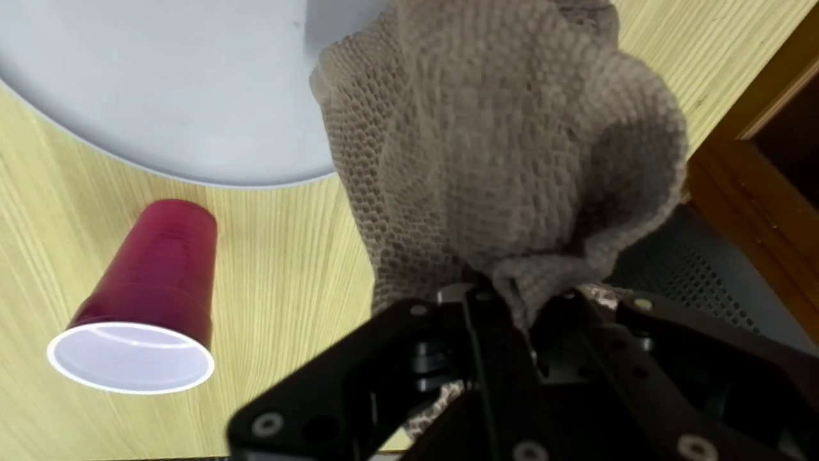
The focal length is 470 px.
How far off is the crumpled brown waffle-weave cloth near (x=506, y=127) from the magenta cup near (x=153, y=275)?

That's roughly 26.2 cm.

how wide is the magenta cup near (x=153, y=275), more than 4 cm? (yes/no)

Yes

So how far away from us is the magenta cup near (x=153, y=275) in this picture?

The depth is 29.9 cm.

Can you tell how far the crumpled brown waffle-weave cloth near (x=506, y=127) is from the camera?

The depth is 13.1 cm.

